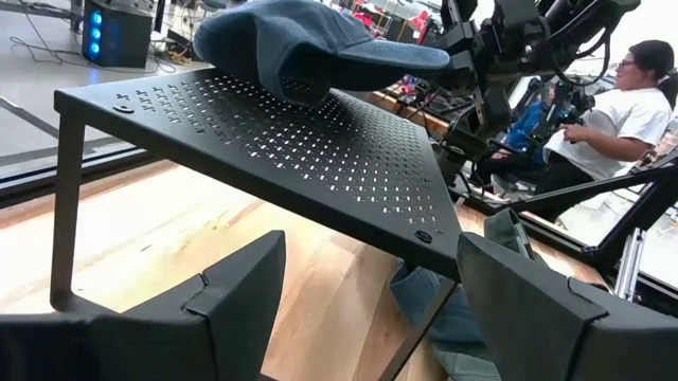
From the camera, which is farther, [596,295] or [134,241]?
[134,241]

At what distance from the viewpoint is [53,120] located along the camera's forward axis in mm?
2062

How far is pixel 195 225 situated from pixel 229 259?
31.2cm

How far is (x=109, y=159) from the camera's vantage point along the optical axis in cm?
38.3

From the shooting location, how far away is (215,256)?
1.109 feet

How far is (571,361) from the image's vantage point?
0.06 meters

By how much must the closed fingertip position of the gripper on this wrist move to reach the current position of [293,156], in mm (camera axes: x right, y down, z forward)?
(-39, -42, 105)

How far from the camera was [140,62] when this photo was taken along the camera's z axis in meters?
3.41

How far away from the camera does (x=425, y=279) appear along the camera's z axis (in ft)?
1.11

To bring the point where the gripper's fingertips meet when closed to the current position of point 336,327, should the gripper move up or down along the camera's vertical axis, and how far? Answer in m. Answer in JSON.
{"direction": "down", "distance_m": 0.105}

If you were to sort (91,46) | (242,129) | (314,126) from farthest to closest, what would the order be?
(91,46) > (314,126) > (242,129)

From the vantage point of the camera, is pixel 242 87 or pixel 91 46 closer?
pixel 242 87

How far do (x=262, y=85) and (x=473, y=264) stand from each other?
0.26 m

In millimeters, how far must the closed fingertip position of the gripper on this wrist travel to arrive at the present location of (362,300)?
272

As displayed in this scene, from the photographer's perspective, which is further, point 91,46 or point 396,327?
point 91,46

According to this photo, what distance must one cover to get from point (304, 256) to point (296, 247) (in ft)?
0.06

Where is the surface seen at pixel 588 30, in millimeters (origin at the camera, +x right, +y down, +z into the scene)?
(265, -175, 363)

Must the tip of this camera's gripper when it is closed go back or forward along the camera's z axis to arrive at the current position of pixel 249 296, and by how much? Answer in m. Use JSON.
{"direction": "back", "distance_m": 0.034}

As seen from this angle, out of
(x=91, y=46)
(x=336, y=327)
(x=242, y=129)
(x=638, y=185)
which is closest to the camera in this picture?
(x=242, y=129)

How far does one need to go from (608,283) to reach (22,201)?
0.92 m

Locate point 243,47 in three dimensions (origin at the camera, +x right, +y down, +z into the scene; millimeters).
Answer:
(-81, -121, 283)

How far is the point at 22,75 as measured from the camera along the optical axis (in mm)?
2403

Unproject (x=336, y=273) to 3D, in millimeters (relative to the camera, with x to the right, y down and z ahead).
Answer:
(-5, 90, 387)

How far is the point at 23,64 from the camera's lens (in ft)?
8.43

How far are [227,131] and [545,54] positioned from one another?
14.73 inches

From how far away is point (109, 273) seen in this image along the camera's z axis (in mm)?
277

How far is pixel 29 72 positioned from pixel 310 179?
131.35 inches
